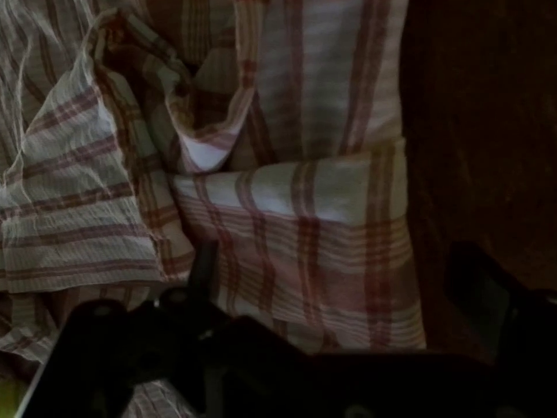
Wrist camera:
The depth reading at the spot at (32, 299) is 38.0 centimeters.
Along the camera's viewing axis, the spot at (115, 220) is 26.1 centimeters out.
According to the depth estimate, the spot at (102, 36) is 22.2 centimeters from the camera.
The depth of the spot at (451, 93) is 16.1 centimeters.
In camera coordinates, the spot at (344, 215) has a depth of 15.9 centimeters.
